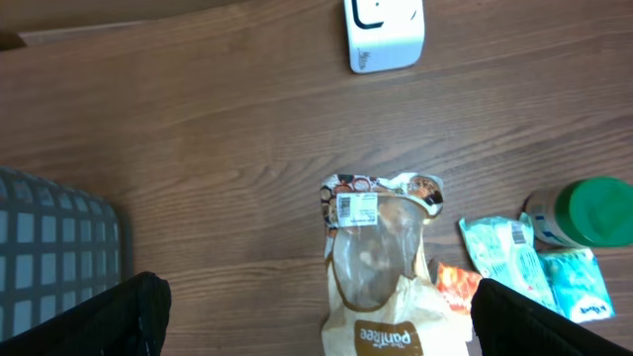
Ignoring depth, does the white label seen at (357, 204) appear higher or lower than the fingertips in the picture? higher
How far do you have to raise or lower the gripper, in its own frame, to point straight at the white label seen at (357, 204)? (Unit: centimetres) down by 11.8cm
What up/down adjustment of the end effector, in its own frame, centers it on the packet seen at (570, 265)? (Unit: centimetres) down by 15.6cm
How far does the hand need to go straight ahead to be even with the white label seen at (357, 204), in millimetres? around 251mm
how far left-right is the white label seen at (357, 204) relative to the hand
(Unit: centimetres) right by 4.6cm
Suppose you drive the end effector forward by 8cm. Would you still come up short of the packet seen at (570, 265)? yes
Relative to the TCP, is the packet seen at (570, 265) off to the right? yes
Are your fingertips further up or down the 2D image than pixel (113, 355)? up
